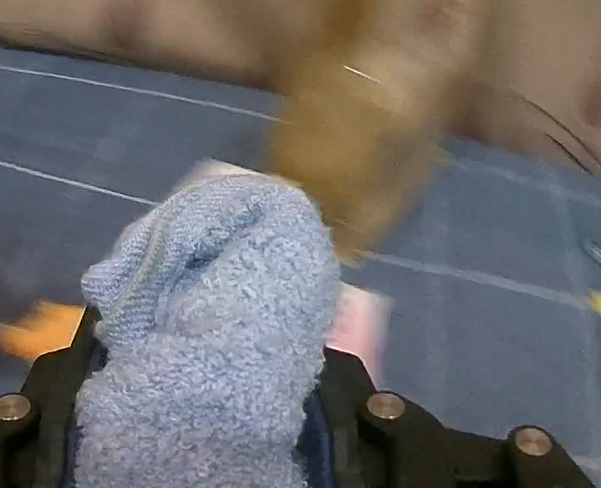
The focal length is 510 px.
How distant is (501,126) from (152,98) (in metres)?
0.319

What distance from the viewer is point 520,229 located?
1.232ft

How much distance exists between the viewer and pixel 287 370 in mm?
84

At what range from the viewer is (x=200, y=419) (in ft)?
0.241

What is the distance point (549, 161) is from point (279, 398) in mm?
452

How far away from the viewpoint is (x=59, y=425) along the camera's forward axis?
72mm

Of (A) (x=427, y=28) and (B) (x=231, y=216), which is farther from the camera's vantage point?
(A) (x=427, y=28)

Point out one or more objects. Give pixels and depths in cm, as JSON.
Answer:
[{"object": "light blue terry sock", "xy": [202, 388], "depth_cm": 7.5}]

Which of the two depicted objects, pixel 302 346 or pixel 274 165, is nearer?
pixel 302 346

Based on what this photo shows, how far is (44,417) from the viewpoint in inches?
2.85

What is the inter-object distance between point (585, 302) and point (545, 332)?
5.4cm

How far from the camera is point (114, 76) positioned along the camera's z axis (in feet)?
1.396

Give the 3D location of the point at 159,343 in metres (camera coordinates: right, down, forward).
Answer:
(-0.023, 0.017, 0.080)

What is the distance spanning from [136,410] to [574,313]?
0.340 metres

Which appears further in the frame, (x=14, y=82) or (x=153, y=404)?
(x=14, y=82)

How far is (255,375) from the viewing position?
0.261 feet

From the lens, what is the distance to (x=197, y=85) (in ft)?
1.420

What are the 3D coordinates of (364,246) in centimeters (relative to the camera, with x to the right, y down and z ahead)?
(4.1, 0.2, 32.8)
